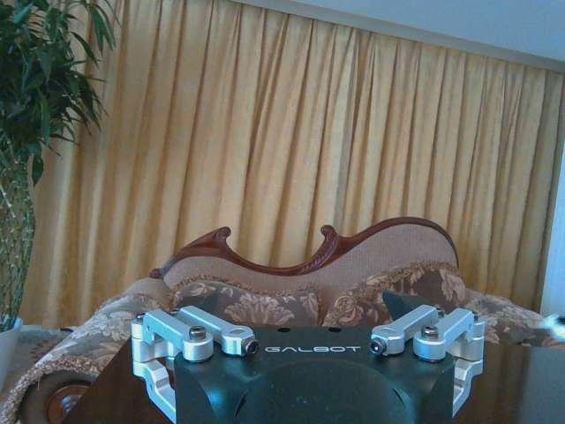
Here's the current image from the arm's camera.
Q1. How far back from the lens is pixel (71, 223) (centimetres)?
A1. 219.8 centimetres

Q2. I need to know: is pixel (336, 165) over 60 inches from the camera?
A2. yes

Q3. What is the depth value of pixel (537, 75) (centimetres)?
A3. 268.7 centimetres

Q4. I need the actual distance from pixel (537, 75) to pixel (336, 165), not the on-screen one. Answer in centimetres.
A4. 179.1 centimetres

